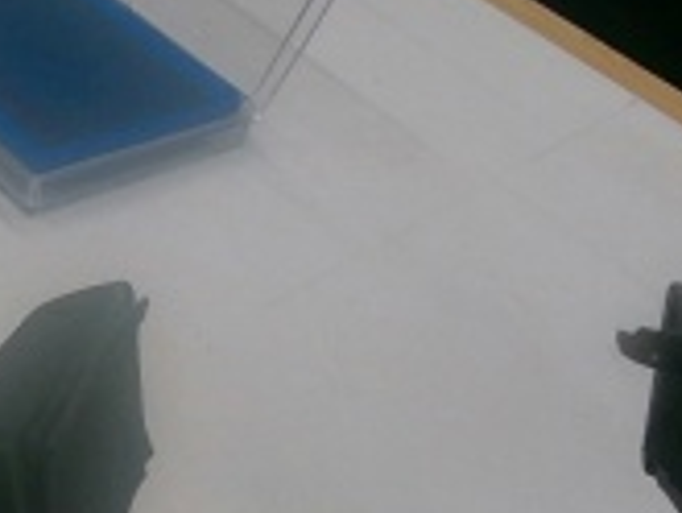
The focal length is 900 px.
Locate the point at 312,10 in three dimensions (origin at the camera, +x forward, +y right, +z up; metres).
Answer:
(0.294, -0.009, 0.078)

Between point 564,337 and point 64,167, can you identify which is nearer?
point 64,167

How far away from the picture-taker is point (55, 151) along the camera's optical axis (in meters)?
0.250

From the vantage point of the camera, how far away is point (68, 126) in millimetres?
261

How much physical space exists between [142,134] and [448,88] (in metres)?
0.167

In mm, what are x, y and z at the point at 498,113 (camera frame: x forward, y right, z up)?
(393, 67, 61)

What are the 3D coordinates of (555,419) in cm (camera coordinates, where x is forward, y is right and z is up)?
(25.2, 6.1, -4.6)

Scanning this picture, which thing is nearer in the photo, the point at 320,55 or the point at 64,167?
the point at 64,167

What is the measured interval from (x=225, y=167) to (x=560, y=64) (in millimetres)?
230

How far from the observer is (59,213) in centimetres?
25.2

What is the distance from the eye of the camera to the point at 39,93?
0.268 metres

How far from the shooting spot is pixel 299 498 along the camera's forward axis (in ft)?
0.666

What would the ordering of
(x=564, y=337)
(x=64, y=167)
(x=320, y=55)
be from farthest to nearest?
(x=320, y=55), (x=564, y=337), (x=64, y=167)

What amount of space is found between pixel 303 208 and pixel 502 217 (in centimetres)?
7.9

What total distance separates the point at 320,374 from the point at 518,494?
60 millimetres

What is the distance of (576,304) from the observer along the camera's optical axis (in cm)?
30.1

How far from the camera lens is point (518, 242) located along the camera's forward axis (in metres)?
0.319

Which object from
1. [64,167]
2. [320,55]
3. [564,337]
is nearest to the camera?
[64,167]

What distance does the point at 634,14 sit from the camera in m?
1.787

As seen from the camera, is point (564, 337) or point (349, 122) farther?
point (349, 122)

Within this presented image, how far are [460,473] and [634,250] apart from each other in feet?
0.496

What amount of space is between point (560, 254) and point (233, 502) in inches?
6.69

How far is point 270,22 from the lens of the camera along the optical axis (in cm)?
38.5
